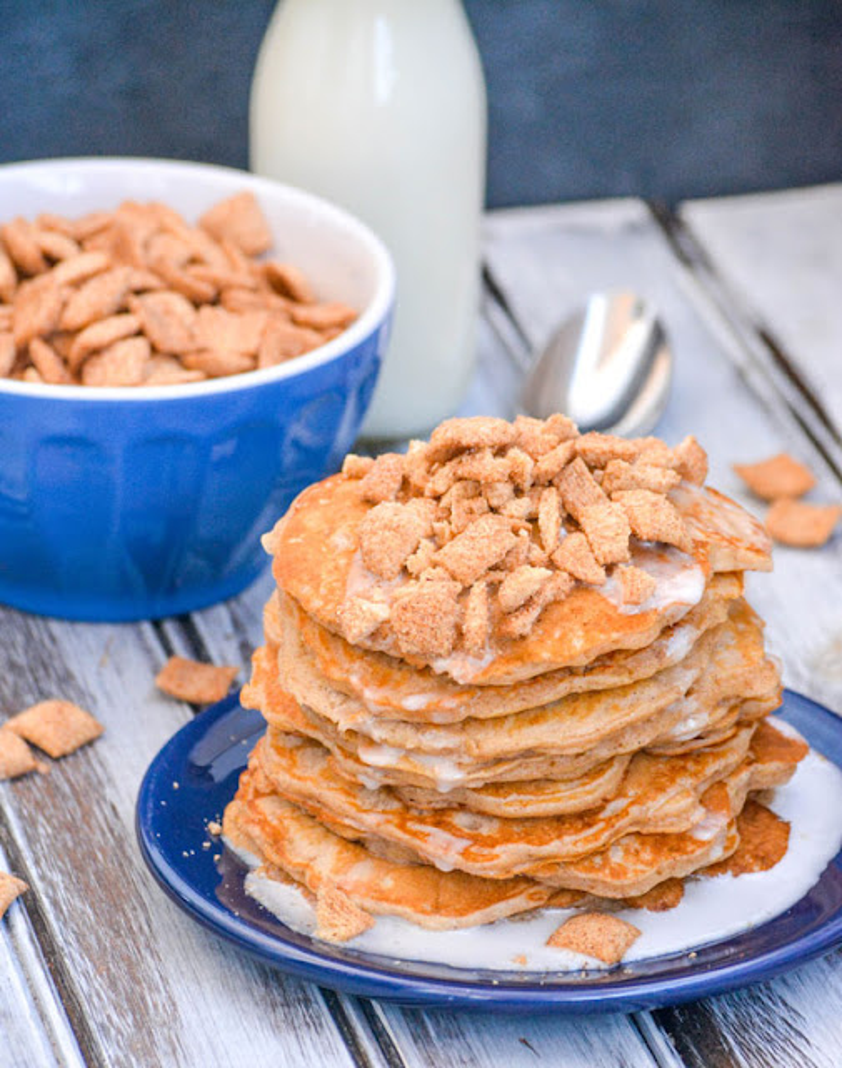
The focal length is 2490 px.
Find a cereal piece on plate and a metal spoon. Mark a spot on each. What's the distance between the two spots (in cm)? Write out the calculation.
Cereal piece on plate: at (596, 937), depth ≈ 53.6 cm
Metal spoon: at (604, 367), depth ≈ 79.8 cm
Difference in the image plane ≈ 14.2 cm
Depth difference = 79.8 - 53.6 = 26.2 cm
Total distance = √(difference in the image plane² + depth difference²) = √(14.2² + 26.2²) = 29.8 cm
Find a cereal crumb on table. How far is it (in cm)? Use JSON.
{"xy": [195, 680], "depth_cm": 66.0}
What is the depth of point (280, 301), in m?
0.709
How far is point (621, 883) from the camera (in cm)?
54.1
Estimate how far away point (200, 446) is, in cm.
64.6
